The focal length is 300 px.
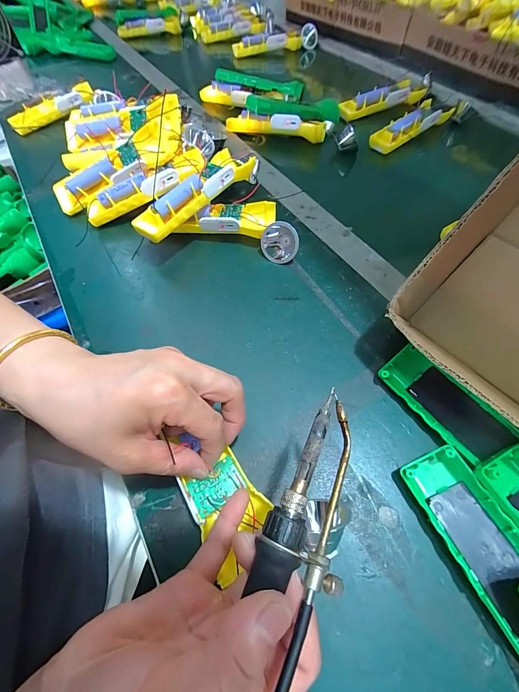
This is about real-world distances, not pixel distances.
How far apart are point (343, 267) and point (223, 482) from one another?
0.869 feet

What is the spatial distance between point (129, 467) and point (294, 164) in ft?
1.78

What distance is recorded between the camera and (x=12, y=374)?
0.563 ft

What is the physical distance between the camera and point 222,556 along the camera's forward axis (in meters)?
0.17

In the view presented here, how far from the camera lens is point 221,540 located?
0.18 metres

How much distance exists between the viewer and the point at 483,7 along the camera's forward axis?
57.9cm

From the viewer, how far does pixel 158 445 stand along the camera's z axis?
0.18 meters

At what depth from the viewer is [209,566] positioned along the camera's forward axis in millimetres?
171

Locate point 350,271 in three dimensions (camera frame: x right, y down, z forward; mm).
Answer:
(107, -87, 345)

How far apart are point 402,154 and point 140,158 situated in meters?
0.42

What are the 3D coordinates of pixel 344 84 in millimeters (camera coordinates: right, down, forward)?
(233, -715, 812)

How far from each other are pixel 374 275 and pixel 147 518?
12.77 inches

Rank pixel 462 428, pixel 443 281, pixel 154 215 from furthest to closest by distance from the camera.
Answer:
pixel 154 215
pixel 443 281
pixel 462 428

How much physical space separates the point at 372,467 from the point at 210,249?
0.29 meters

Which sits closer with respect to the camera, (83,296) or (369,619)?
(369,619)

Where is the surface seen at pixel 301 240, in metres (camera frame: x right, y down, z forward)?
(0.053, -0.132, 0.372)

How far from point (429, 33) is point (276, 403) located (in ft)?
2.98

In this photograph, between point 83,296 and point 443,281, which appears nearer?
point 443,281

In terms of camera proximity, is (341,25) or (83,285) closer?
(83,285)

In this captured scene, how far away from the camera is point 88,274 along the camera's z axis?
0.35m

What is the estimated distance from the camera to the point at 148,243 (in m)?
0.37

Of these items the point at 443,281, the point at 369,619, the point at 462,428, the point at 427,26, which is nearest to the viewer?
the point at 369,619

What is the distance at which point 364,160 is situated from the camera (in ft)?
1.63
